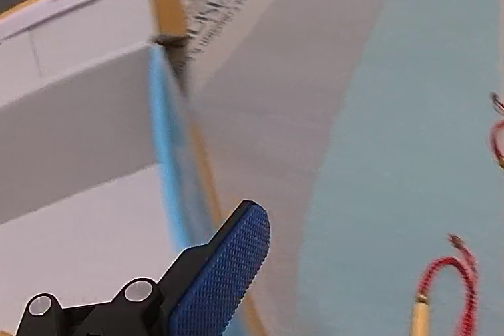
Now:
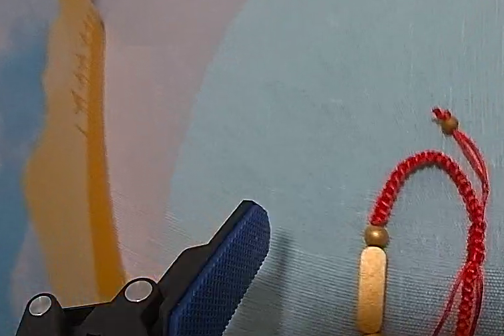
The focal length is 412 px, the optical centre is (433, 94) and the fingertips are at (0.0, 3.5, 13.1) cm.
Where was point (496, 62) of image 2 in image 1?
[482, 207]
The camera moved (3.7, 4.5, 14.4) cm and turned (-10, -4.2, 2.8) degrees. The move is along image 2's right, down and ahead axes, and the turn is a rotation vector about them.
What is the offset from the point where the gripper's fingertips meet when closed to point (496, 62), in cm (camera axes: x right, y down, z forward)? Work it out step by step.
In image 1: (482, 207)
Lens distortion: too large to triangulate
Depth by eye ≈ 17.5 cm
Right of the camera = (x - centre x) · depth / focal length = (496 - 433) · 17.5 / 412 = 2.7 cm
Down from the camera = (y - centre y) · depth / focal length = (62 - 94) · 17.5 / 412 = -1.4 cm
Offset = (right, down, depth) - fingertips = (2.7, -1.4, 17.5) - (0.0, 3.5, 13.1) = (2.7, -4.9, 4.4) cm
Between the fingers? no
